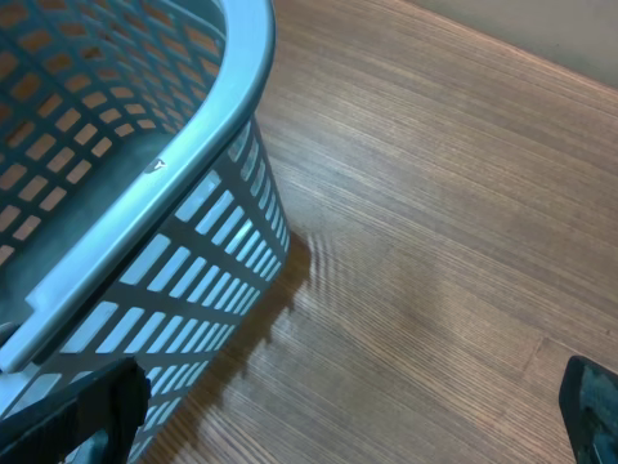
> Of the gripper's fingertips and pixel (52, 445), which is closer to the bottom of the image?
Pixel (52, 445) is closer to the bottom edge than the gripper's fingertips.
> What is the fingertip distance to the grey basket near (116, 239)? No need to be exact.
Something like 10 cm.
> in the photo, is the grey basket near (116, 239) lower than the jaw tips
No.
